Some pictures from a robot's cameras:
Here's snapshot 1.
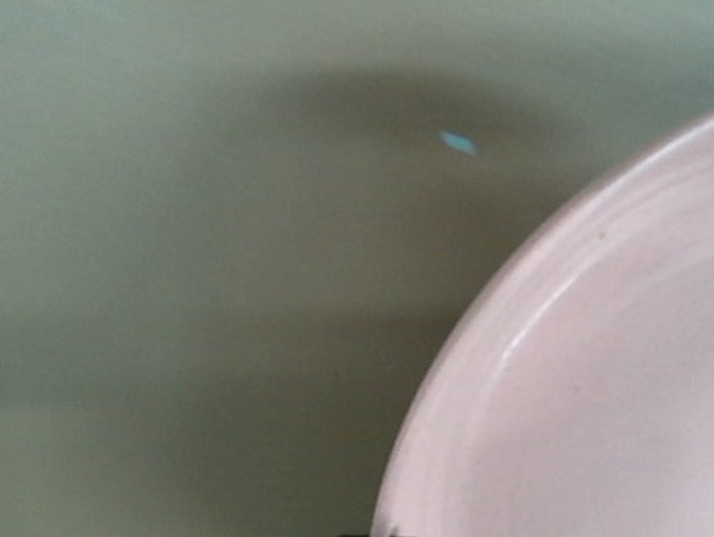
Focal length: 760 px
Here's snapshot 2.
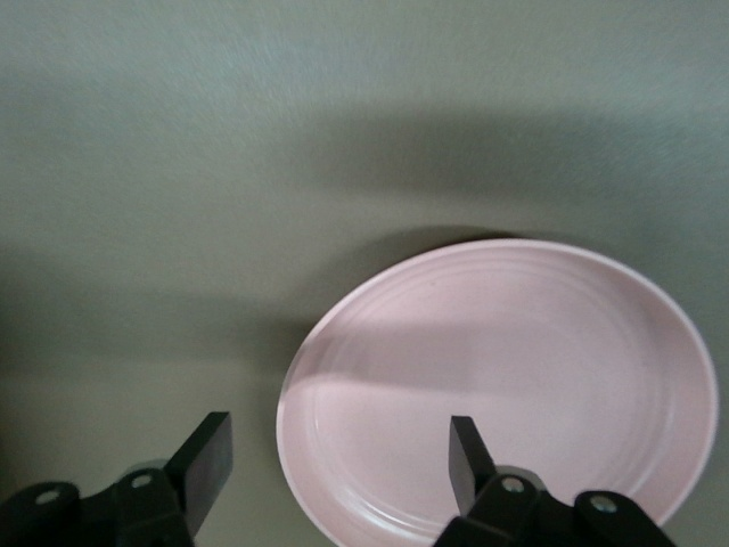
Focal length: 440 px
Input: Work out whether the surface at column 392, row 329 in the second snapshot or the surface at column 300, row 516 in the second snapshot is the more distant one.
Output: the surface at column 300, row 516 in the second snapshot
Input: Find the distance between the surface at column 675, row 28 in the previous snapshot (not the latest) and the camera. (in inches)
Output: 11 in
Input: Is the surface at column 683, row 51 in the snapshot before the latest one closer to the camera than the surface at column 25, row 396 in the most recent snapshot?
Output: no
